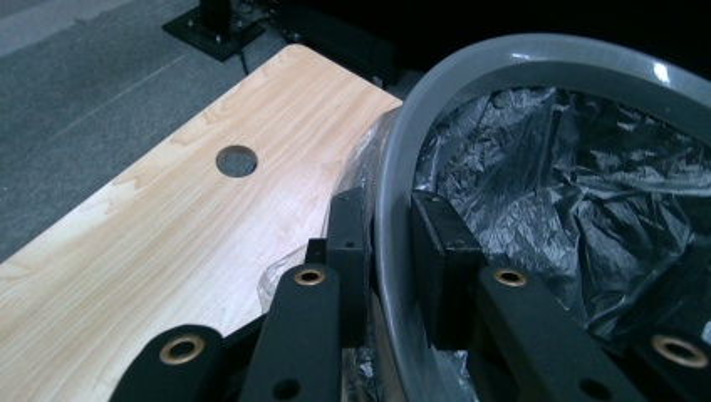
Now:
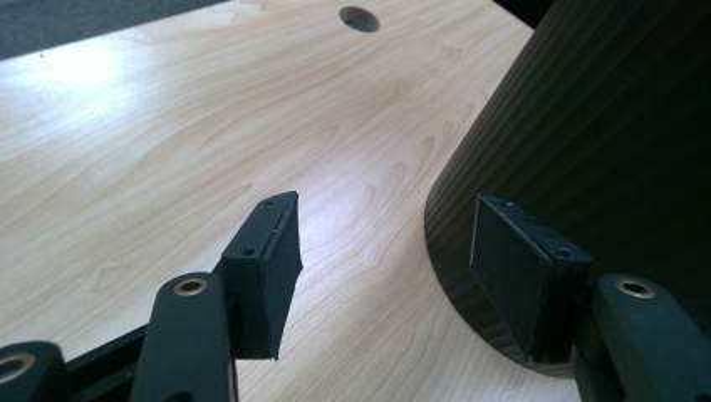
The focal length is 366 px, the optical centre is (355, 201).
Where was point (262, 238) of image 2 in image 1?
on the gripper
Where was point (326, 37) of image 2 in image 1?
[205, 198]
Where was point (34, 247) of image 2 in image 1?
out of view
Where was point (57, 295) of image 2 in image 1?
out of view
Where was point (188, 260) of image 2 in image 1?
out of view
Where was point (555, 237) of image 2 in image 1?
on the gripper
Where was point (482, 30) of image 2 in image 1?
[361, 127]
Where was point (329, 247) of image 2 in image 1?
out of view
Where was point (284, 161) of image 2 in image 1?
hidden
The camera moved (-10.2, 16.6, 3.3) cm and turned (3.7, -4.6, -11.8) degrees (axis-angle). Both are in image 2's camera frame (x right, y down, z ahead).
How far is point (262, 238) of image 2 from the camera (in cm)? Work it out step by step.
Same point in image 1: it moves with the camera, so can't triangulate
Estimated depth ≈ 7.8 cm
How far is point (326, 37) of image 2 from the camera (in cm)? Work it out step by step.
Same point in image 1: (205, 198)
Lens distortion: small
Corrected for the turn = (205, 198) rotated by (-3.7, 4.6, 11.8) degrees = (239, 194)
Shift in y = 194 − 37 = 157 px
Pixels from centre = 194 − 201 = -7 px
Depth = (focal length × move down − pixels from centre × move ahead) / shift = (366 × 16.6 − (-7) × 3.3) / 157 = (6075.6 − (-23.1)) / 157 = 6098.7 / 157 = 38.8 cm
